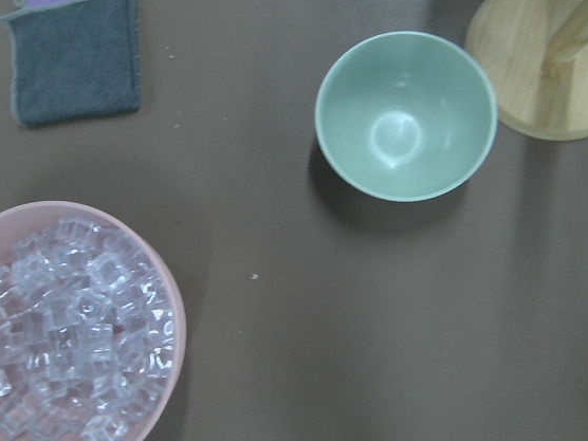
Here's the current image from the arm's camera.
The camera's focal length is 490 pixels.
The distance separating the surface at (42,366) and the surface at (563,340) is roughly 415 mm.
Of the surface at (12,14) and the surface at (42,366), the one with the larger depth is the surface at (12,14).
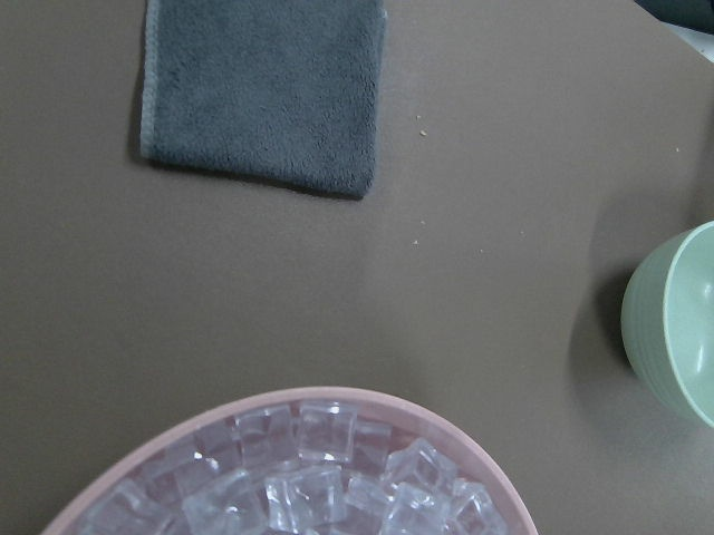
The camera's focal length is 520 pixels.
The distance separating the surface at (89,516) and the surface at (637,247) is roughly 369 mm.
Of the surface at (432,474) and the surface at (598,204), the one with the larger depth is the surface at (598,204).
